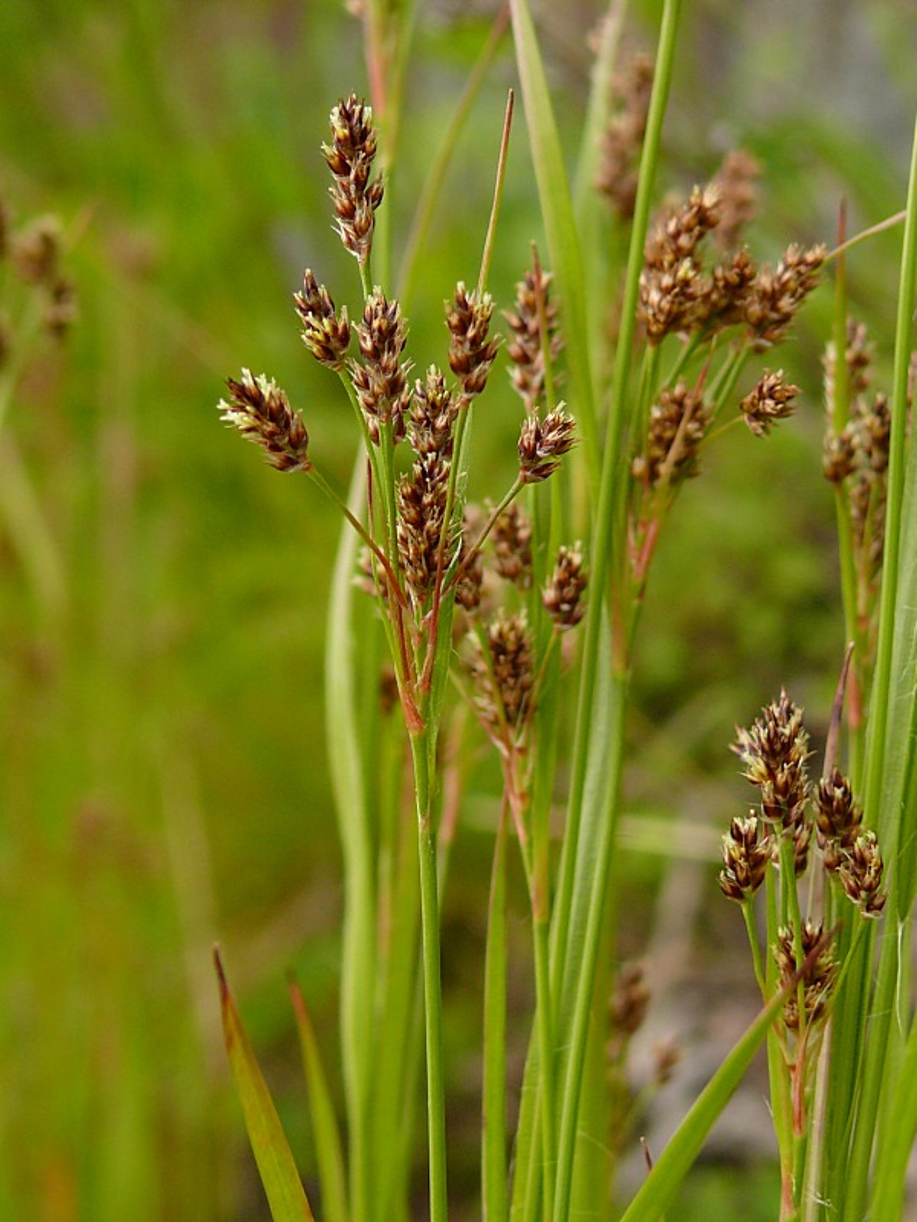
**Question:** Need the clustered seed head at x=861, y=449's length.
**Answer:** It's 1.7 cm long.

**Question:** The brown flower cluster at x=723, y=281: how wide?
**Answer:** Maybe 1.0 cm.

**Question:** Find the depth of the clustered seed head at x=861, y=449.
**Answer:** I'd estimate 11.9 cm.

